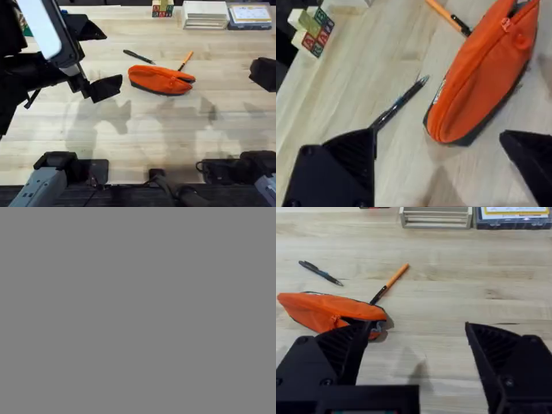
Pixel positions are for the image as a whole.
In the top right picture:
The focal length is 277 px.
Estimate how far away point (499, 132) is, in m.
0.383
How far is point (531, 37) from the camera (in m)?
0.350
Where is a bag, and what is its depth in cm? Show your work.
Pixel: (481, 70)
Edges: (445, 143), (523, 2)
Size in pixels = sqrt((523 - 445)**2 + (143 - 2)**2) = 161 px
True size ~ 21.3 cm
Distance from the camera = focal length * true size / size in pixels = 277 * 21.3 / 161 = 36.6 cm
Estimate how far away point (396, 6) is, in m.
0.555
